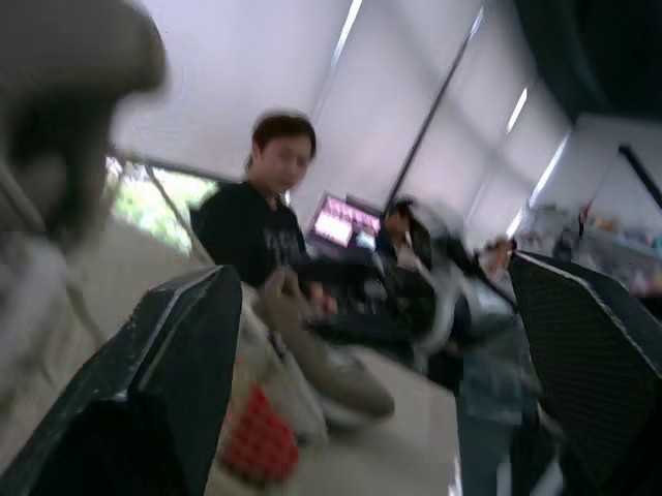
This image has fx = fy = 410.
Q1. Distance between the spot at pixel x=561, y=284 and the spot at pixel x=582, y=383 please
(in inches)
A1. ~0.7 in

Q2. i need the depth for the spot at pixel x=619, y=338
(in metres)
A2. ~0.064 m

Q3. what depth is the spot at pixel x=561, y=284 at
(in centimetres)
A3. ~8.0 cm

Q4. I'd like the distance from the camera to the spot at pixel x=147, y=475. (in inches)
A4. ~2.4 in

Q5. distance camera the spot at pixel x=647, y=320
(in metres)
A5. ~0.065 m

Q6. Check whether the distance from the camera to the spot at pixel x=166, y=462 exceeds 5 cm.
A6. yes

